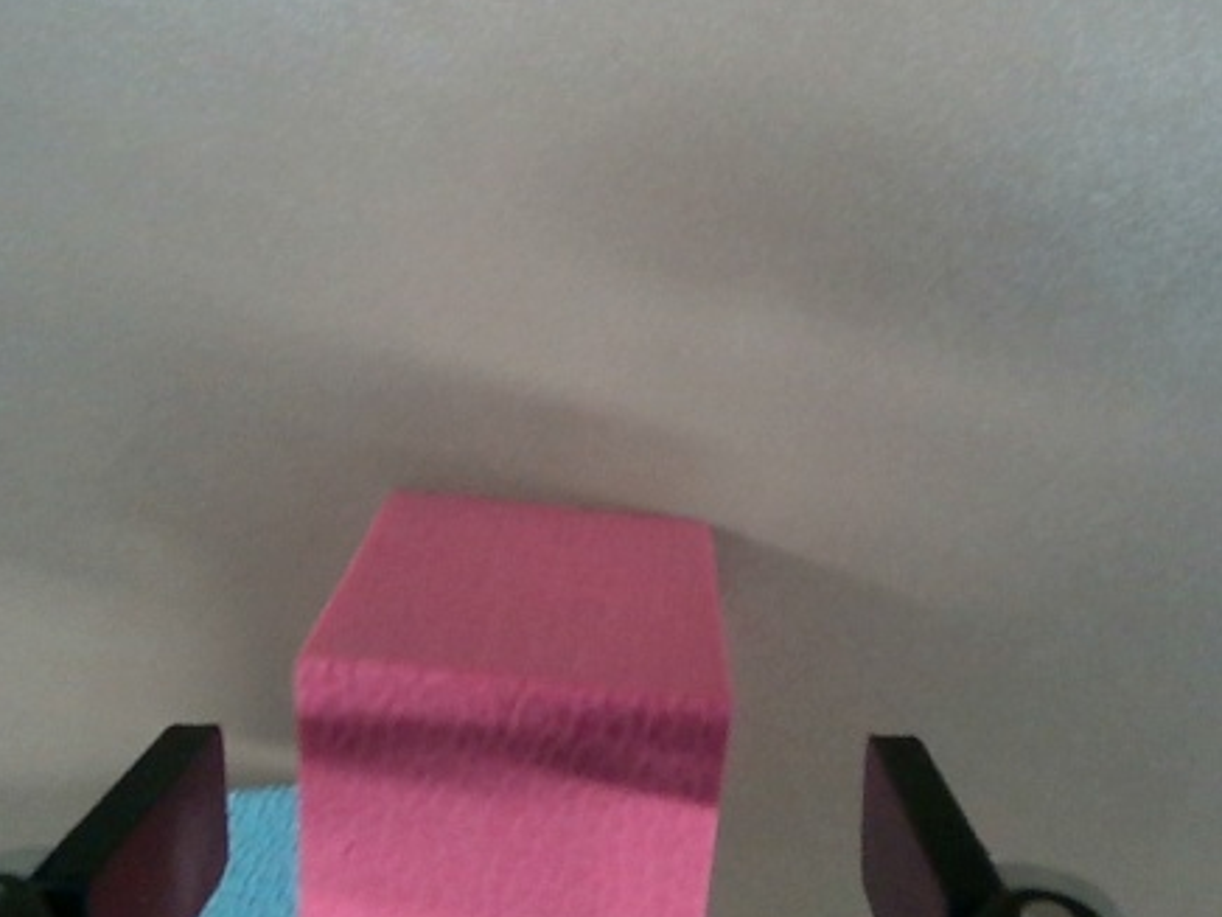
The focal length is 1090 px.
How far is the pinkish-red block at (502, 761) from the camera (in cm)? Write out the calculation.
Physical size ≈ 5.9 cm
Endpoints: (297, 739), (720, 785)
Apparent size = √((720 − 297)² + (785 − 739)²) = 425 px
Depth = focal length × physical size / apparent size = 1090 × 5.9 / 425 = 15.1 cm
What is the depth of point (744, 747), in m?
0.215
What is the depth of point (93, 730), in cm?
21.9
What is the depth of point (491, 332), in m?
0.191
